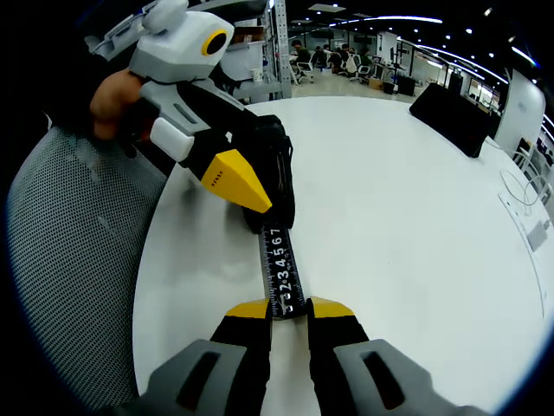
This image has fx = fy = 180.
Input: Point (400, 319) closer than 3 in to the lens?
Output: no
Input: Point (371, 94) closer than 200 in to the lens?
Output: yes
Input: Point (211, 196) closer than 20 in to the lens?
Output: yes
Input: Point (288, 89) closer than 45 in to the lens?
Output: yes
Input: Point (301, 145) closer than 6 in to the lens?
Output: no
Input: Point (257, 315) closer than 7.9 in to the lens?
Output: yes
